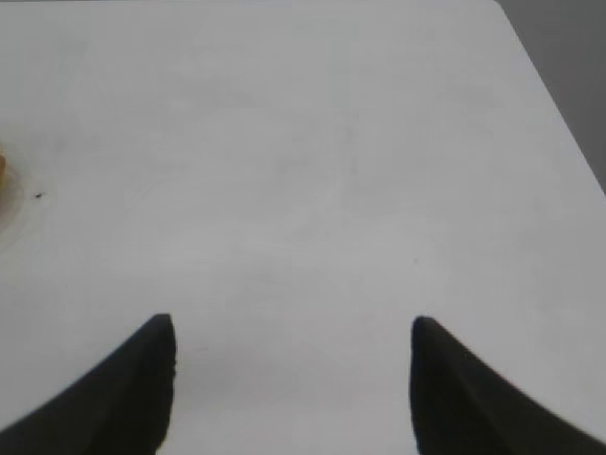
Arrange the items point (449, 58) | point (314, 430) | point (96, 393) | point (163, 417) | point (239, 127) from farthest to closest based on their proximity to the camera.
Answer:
point (449, 58) > point (239, 127) > point (314, 430) > point (163, 417) > point (96, 393)

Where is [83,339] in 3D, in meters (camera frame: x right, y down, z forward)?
(-0.149, 0.075, 0.366)

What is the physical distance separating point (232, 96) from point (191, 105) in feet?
0.14

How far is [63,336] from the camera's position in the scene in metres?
0.37

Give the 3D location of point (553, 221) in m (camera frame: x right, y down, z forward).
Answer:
(0.199, -0.005, 0.434)

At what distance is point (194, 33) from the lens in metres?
0.62

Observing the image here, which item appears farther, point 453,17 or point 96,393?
point 453,17

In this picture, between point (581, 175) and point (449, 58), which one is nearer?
point (581, 175)

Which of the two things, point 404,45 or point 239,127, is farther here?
point 404,45

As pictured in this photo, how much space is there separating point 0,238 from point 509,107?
0.47 m

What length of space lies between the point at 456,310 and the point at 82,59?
18.47 inches

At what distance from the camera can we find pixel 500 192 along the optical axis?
0.45m

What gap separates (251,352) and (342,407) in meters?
0.07

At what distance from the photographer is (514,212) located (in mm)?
439

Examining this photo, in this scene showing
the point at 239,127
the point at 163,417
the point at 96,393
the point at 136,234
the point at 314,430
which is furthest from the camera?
the point at 239,127

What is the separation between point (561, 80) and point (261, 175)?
466 mm

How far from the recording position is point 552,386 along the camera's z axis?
1.134 feet

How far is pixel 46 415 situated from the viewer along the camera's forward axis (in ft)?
0.26

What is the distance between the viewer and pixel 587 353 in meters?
0.36

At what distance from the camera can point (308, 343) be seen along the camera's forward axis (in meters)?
0.36

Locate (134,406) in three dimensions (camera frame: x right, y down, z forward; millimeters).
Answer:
(-29, 31, 94)

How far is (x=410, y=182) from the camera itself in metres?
0.46

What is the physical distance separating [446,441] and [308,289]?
29.2 cm
